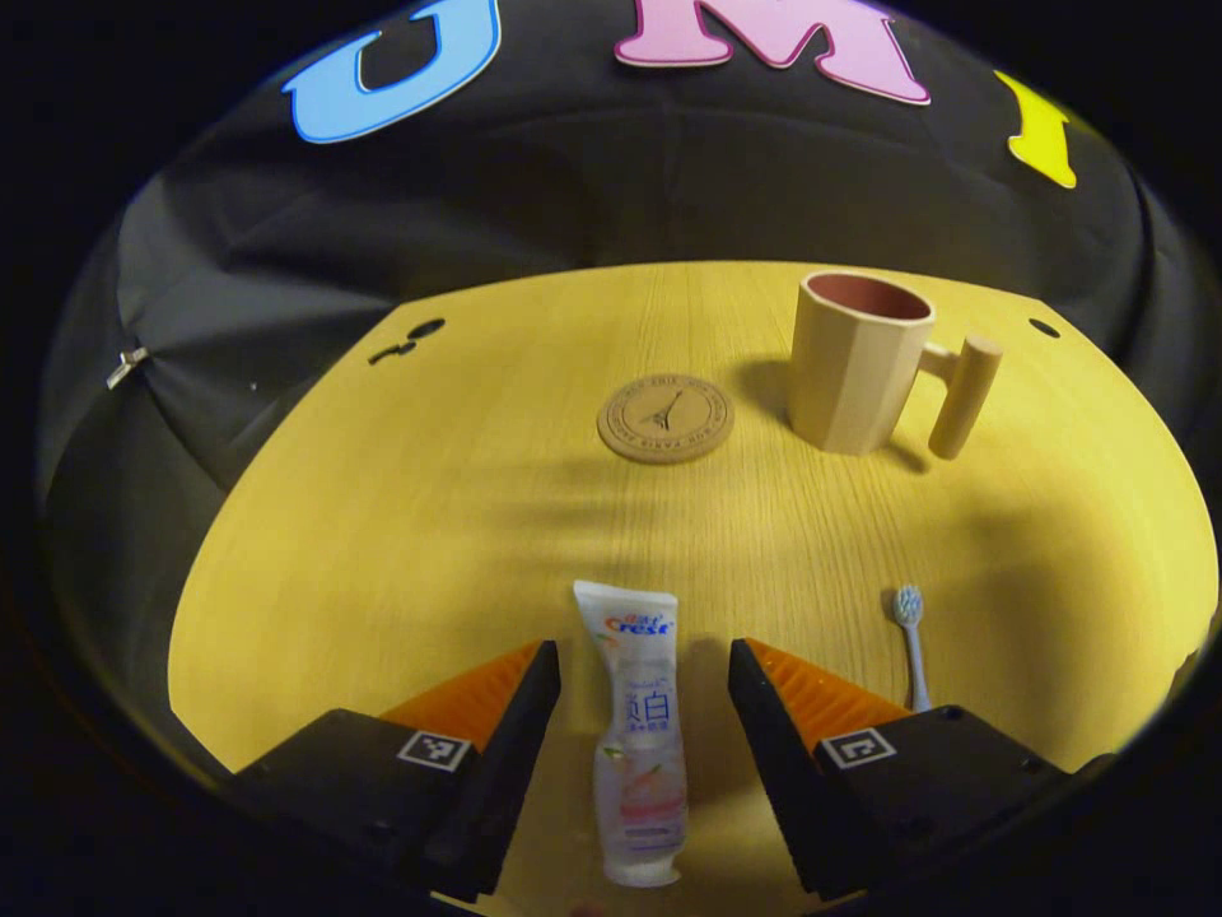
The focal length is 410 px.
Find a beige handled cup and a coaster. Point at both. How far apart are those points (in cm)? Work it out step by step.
Beige handled cup: at (862, 352), depth ≈ 17.8 cm
Coaster: at (670, 412), depth ≈ 27.3 cm
Difference in the image plane ≈ 9.6 cm
Depth difference = 27.3 - 17.8 = 9.5 cm
Straight-line distance = √(difference in the image plane² + depth difference²) = √(9.6² + 9.5²) = 13.5 cm
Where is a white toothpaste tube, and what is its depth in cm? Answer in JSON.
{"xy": [647, 622], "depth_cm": 16.6}
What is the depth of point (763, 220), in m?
0.401
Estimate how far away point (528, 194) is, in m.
0.371
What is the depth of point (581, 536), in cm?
21.6
